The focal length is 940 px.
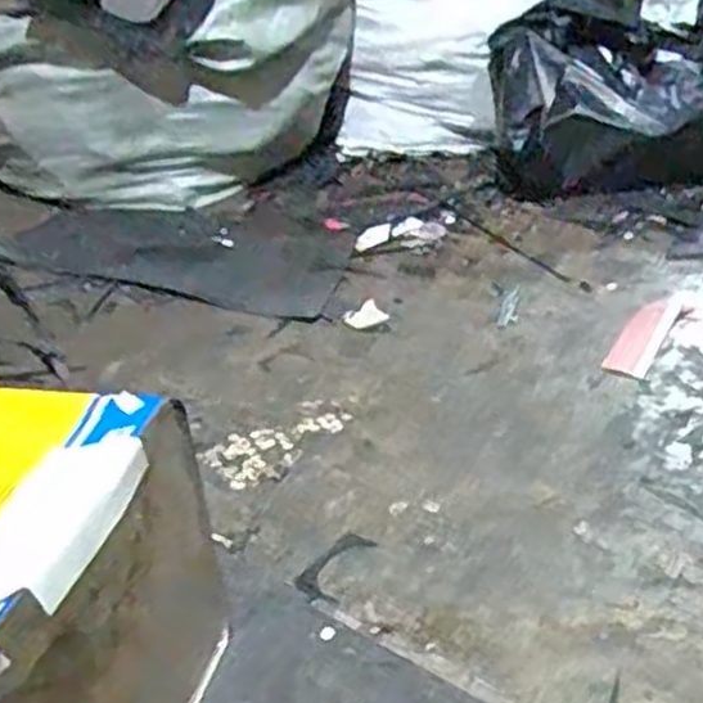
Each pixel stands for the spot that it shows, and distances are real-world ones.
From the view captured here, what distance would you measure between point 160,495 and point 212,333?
1.867 feet

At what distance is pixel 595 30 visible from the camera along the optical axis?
1.45 meters

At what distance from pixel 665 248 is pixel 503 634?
73.5cm

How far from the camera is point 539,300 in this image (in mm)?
1183

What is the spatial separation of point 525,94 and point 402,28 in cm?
27.4

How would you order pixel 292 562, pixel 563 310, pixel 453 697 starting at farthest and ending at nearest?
pixel 563 310
pixel 292 562
pixel 453 697

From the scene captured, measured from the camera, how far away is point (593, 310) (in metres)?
1.16

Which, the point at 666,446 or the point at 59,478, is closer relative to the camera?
the point at 59,478

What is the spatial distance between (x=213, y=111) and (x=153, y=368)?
48.8 centimetres

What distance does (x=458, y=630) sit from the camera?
2.430 feet

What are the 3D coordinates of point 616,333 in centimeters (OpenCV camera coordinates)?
(31.9, -2.2, 110.8)

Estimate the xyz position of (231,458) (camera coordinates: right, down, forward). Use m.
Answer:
(-0.117, 0.107, 0.941)

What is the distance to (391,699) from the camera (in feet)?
2.19

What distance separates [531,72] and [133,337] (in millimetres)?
706

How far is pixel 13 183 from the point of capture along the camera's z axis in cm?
147.0

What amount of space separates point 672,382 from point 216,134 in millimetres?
784

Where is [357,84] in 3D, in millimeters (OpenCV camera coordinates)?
(14, -441, 1602)

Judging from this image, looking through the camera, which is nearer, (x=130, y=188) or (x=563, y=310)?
(x=563, y=310)

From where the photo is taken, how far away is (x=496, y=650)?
0.72 metres

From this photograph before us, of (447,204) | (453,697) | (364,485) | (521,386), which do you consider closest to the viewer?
(453,697)

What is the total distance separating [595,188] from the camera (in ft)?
4.72

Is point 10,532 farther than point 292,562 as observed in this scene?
No

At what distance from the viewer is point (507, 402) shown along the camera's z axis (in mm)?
996
